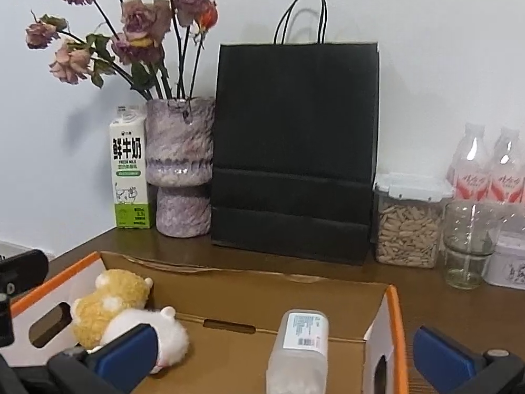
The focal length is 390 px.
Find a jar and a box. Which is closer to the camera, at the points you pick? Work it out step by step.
Jar: pixel (410, 202), depth ≈ 55.4 cm
Box: pixel (132, 204), depth ≈ 71.0 cm
Compare the depths: 55.4 < 71.0
Closer to the camera: jar
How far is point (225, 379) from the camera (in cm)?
34.0
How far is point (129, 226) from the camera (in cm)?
72.3
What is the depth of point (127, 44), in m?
0.489
